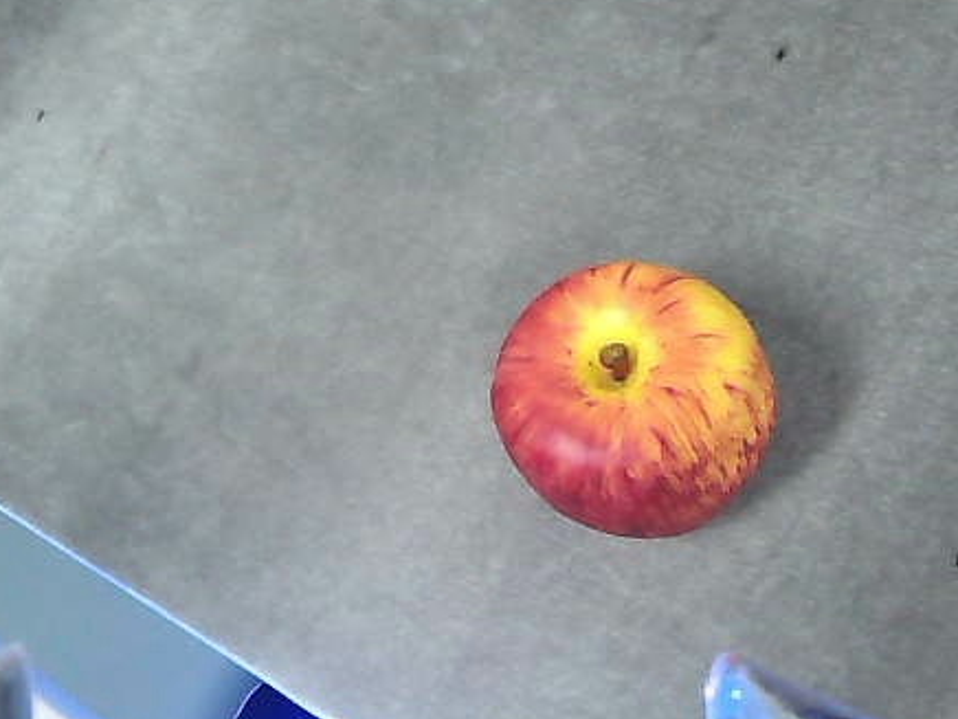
left or right from the jaws to the apple @ (636, 399) = right
camera-to-apple @ (636, 399) distance = 245 millimeters
